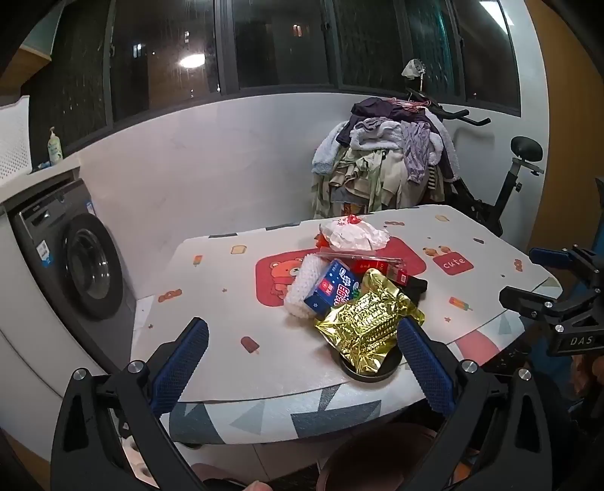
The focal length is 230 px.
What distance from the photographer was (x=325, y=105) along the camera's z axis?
1.18 m

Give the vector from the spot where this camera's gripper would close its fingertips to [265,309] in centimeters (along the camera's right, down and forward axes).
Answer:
(-6.3, 7.2, 28.5)

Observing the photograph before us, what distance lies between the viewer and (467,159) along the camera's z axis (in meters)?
1.22

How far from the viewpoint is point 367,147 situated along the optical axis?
37.80 inches

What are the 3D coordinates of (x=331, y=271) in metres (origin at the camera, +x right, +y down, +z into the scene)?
(0.050, 0.032, 0.366)

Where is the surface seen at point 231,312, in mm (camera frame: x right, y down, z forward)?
(-129, 116, 412)

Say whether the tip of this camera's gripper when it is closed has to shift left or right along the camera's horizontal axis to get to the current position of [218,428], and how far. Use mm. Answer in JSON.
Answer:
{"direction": "left", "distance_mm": 109}

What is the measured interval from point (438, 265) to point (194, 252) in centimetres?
63.4

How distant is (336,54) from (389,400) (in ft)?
5.97

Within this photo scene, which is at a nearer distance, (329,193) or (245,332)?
(245,332)

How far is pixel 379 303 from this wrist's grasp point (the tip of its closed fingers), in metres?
0.22

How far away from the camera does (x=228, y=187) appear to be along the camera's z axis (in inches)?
46.58

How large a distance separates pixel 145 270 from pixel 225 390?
118.8 centimetres

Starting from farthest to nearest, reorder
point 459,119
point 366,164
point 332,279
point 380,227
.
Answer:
point 459,119 > point 366,164 > point 380,227 > point 332,279

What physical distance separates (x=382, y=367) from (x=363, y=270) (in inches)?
6.64

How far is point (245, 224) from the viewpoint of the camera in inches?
51.75

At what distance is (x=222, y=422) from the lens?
9.28 inches

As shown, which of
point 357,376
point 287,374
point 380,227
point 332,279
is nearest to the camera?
point 357,376

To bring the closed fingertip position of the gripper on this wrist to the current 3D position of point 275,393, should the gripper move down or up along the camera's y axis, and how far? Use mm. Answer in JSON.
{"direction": "down", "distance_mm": 159}

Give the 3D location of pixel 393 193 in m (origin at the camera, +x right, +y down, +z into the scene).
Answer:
(0.397, -0.244, 0.919)

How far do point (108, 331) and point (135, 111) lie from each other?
45.95 inches

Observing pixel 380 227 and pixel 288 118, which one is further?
pixel 288 118

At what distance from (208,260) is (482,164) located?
166.5cm

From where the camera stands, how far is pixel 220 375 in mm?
298

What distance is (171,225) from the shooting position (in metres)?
1.13

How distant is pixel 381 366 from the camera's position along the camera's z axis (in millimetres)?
275

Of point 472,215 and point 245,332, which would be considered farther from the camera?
point 472,215
